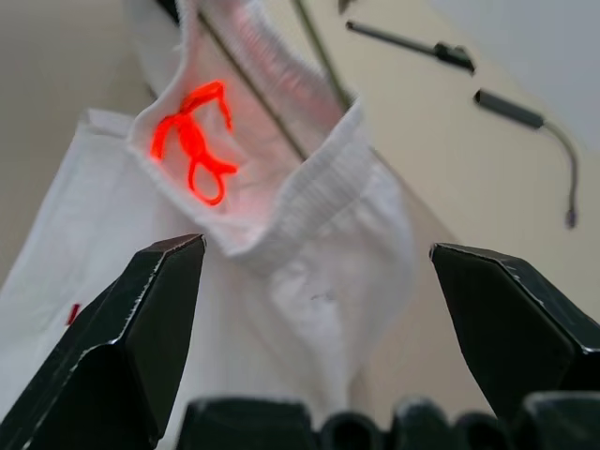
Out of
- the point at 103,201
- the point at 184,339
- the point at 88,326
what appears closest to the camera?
the point at 88,326

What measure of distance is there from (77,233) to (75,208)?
0.02 m

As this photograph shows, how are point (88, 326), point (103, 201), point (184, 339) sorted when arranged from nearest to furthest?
point (88, 326) → point (184, 339) → point (103, 201)

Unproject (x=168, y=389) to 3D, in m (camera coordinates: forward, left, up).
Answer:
(0.070, 0.025, -0.032)

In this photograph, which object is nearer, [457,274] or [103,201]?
[457,274]

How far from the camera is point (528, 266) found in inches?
2.95

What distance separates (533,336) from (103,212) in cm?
28.5

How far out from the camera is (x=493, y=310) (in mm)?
75

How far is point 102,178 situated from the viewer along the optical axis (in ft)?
0.96

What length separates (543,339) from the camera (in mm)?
63

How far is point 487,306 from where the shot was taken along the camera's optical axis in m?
0.08

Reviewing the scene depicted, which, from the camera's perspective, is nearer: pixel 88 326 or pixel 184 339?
pixel 88 326

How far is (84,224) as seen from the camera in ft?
0.88

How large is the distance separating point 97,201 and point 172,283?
0.24 m

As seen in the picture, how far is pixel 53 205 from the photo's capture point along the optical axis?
269mm

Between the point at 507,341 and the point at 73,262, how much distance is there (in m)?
0.27

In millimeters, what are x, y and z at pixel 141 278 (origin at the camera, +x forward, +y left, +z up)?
(68, 29, -10)

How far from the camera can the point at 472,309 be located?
83mm

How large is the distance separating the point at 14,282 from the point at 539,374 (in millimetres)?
278

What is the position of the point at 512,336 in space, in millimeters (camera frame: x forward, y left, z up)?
(69, -41, -21)

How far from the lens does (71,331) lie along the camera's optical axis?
5.9 cm

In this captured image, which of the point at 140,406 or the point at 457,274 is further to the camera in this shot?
the point at 457,274
